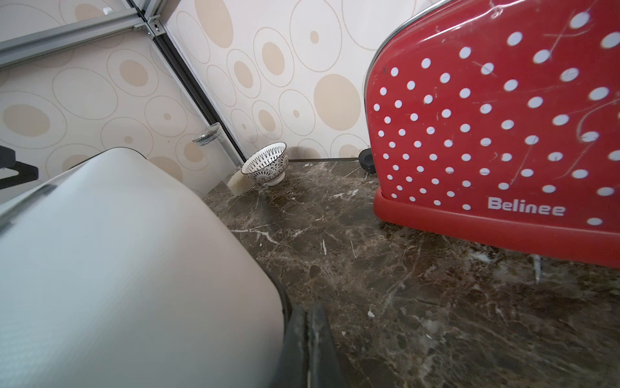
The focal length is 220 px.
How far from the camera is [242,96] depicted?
1.887 feet

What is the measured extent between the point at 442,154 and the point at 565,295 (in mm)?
132

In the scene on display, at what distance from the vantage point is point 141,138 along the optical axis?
57.5 cm

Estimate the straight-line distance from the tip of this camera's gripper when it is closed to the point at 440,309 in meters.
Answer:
0.156

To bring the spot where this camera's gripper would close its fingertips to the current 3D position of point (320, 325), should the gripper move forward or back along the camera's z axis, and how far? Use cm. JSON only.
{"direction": "back", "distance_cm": 1.7}

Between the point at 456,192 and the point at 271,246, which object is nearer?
the point at 456,192

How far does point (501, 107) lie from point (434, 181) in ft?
0.241

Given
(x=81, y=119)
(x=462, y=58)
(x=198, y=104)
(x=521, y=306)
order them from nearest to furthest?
(x=462, y=58), (x=521, y=306), (x=81, y=119), (x=198, y=104)

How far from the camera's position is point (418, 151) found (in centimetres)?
19.7

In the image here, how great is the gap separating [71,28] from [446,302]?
784mm

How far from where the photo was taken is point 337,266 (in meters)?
0.268

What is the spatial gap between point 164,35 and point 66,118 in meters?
0.297

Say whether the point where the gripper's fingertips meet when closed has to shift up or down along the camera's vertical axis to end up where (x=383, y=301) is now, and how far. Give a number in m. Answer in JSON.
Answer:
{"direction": "down", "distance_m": 0.050}

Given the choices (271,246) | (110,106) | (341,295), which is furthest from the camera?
(110,106)

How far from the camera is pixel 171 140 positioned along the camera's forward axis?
627mm

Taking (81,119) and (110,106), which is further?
(110,106)

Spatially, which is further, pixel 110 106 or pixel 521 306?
pixel 110 106

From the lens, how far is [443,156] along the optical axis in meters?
0.185

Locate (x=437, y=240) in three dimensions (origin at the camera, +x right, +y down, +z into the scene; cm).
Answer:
(14.1, 4.9, 23.9)

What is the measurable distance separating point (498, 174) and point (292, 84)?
0.400m

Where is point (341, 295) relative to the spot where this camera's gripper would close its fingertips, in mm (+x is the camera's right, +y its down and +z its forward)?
(36, 55, 143)

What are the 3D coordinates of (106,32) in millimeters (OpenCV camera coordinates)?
(-464, -340, 495)

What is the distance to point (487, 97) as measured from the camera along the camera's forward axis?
0.146 meters

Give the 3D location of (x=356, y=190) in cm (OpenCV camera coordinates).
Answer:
(7.9, -0.3, 35.8)

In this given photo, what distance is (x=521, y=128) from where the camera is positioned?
5.68 inches

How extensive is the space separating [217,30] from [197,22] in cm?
6.4

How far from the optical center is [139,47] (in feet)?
1.832
